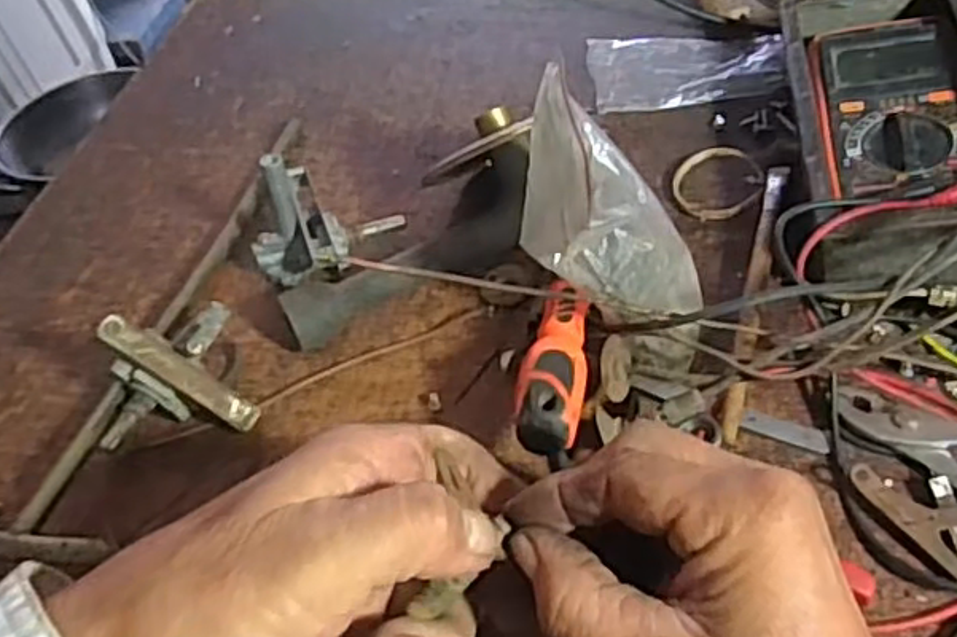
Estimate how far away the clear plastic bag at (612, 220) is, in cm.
41.7
